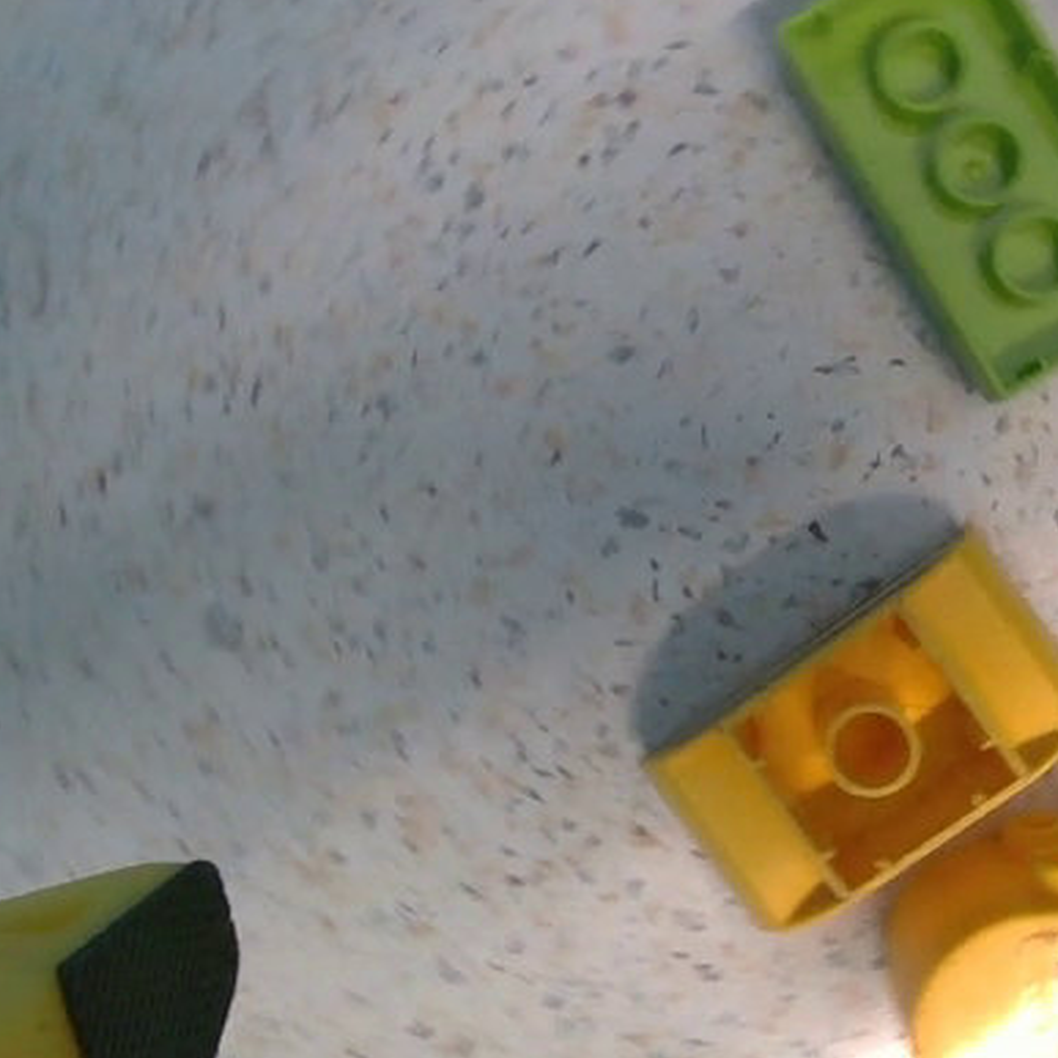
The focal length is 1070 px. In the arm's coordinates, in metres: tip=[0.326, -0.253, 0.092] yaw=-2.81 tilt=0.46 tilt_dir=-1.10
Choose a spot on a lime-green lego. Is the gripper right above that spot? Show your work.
Lime-green lego: at (936, 86)
Spot straight below the gripper: (703, 765)
Error right in the picture ≈ 0.033 m
Error up in the picture ≈ 0.099 m
Picture right, in the arm's axes = (cos(yaw), sin(yaw)) = (cos(-2.81), sin(-2.81)) = (-0.946, -0.326)
Picture up, in the arm's axes = (-sin(yaw), cos(yaw)) = (0.326, -0.946)
Move = error right * picture right + error up * picture up = 0.033 * (-0.946, -0.326) + 0.099 * (0.326, -0.946) = (0.001, -0.104) m
Goal = tip + move = (0.326, -0.253) + (0.001, -0.104) = (0.327, -0.357) m
Distance to move = sqrt(0.001^2 + (-0.104)^2) = 0.104 m
Lined up (within 0.02 m)? 0.104 >= 0.02, so no
